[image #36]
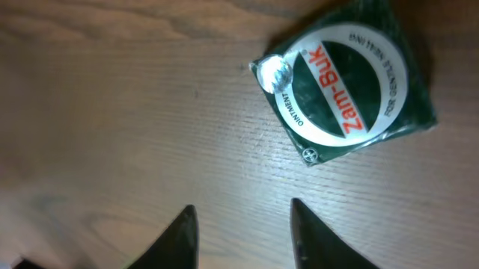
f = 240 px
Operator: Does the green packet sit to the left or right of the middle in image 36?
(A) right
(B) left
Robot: (A) right
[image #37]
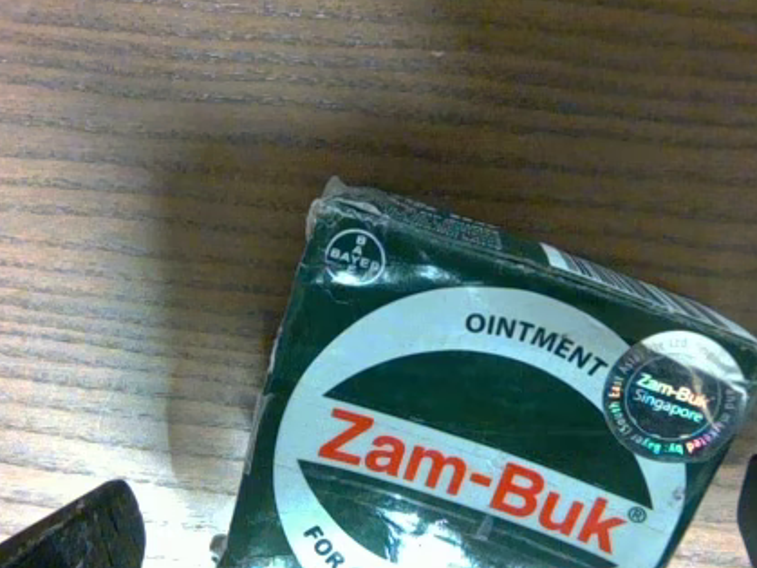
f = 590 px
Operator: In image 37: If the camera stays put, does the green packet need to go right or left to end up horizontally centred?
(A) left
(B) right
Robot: (A) left
